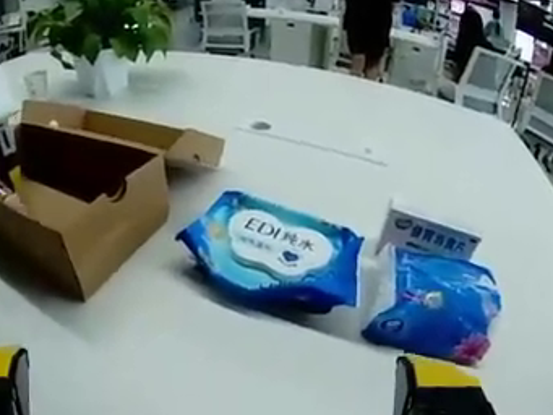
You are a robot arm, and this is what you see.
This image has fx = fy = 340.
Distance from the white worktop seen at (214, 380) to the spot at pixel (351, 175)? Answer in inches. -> 15.1
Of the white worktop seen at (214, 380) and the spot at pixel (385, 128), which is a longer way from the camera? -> spot at pixel (385, 128)
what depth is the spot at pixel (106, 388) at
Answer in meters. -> 0.225
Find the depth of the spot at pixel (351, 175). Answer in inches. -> 21.3
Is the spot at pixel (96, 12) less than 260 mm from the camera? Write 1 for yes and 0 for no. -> 0
